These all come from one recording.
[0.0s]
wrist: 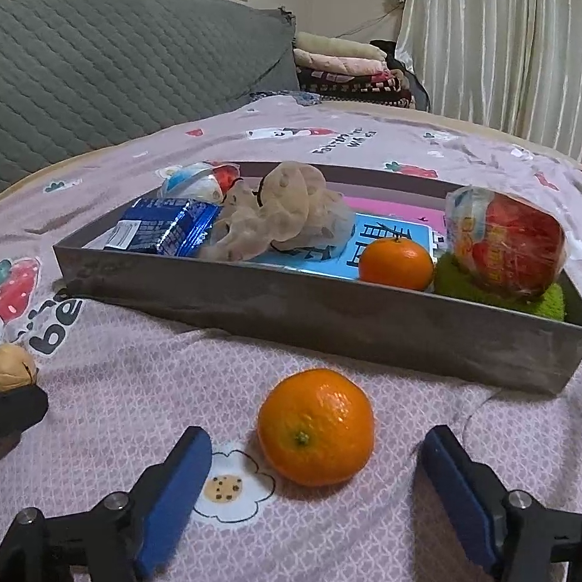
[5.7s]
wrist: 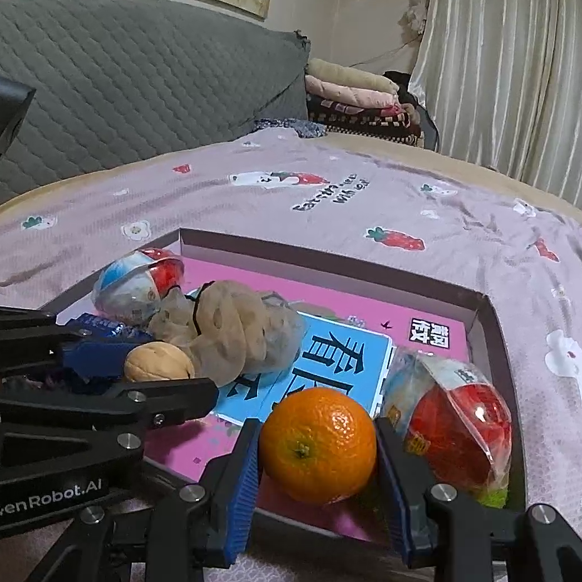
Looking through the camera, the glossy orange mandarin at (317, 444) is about 96 millimeters away.
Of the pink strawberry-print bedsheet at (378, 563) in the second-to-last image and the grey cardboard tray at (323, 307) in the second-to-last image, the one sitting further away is the grey cardboard tray.
